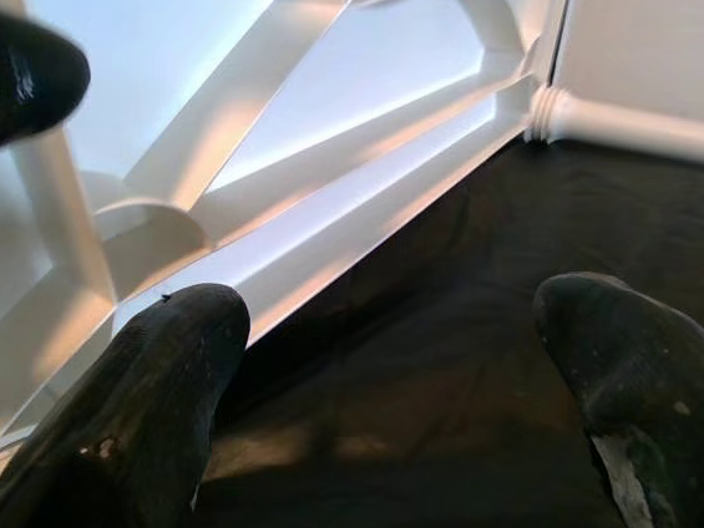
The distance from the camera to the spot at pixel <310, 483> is 19.5 centimeters.
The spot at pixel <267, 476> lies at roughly 19.7 centimeters from the camera.
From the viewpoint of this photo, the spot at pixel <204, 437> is 7.9 centimeters away.
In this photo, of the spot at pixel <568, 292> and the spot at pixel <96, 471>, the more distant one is the spot at pixel <568, 292>.
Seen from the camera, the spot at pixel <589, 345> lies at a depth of 8.3 centimeters.
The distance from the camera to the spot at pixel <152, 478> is 6.3 centimeters.
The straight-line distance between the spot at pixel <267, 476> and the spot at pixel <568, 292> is 15.0 centimeters.
